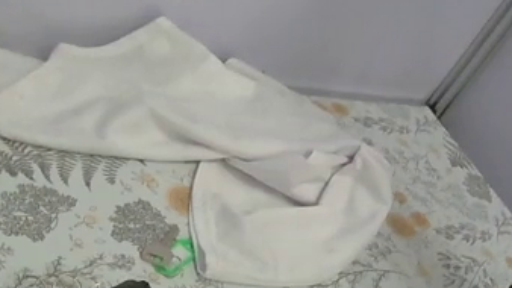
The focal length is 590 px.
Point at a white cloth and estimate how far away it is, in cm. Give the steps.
Pixel: (291, 196)
Endpoints: (53, 53), (356, 254)
Size in pixels = sqrt((356 - 53)**2 + (254 - 53)**2) = 364 px
Actual size ~ 35.8 cm
Depth = focal length * actual size / size in pixels = 590 * 35.8 / 364 = 58.0 cm
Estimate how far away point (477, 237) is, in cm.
77.5
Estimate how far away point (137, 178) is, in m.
0.542
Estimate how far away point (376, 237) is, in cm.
66.5
